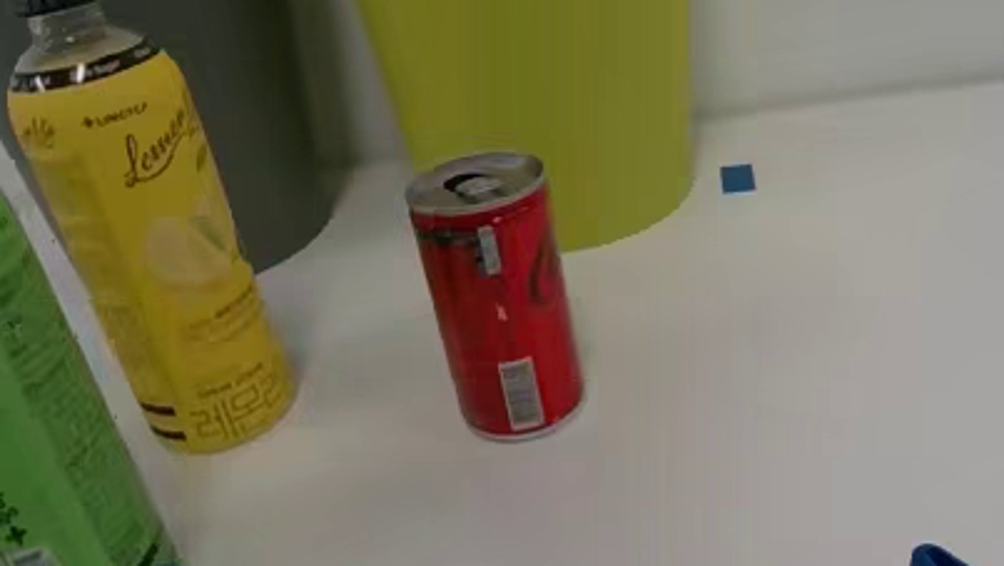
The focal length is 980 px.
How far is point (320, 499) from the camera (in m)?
0.38
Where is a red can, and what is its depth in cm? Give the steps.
Pixel: (497, 295)
Edge pixels: (469, 155), (522, 437)
Apparent size = sqrt((522 - 469)^2 + (437 - 155)^2) = 287 px
True size: about 11.3 cm
Distance = focal length * true size / apparent size = 980 * 11.3 / 287 = 38.6 cm
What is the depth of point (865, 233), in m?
0.49
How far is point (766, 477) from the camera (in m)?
0.35
